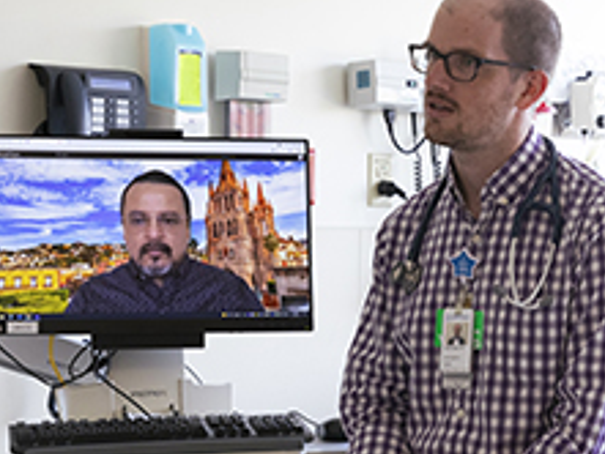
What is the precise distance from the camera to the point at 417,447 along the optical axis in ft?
7.10

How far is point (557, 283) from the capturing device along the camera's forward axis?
6.73 ft

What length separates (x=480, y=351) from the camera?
2093 millimetres

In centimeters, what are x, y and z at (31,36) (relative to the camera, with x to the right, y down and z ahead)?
(-51, -36, 300)

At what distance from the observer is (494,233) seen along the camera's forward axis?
2148 mm

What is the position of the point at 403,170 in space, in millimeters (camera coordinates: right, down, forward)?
(235, -129, 3594)

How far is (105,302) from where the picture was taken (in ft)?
7.84

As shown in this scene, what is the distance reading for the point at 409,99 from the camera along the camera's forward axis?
347 centimetres

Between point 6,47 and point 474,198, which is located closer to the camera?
point 474,198

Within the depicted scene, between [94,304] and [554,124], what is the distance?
1.85 meters

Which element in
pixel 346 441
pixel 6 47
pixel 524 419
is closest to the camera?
pixel 524 419

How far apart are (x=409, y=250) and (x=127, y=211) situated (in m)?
0.46

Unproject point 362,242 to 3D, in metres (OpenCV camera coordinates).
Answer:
(0.14, 0.03, 3.52)

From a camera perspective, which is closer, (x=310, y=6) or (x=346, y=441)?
(x=346, y=441)

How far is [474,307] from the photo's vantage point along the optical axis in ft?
6.93

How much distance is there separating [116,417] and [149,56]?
102cm

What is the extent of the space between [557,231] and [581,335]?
0.16 m

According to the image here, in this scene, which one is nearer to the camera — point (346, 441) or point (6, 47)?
point (346, 441)

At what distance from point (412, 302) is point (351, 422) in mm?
199

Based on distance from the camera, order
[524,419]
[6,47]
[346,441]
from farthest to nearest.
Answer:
[6,47], [346,441], [524,419]

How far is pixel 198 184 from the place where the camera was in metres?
2.46

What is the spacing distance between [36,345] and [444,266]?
66cm

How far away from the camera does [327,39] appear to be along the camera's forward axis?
137 inches
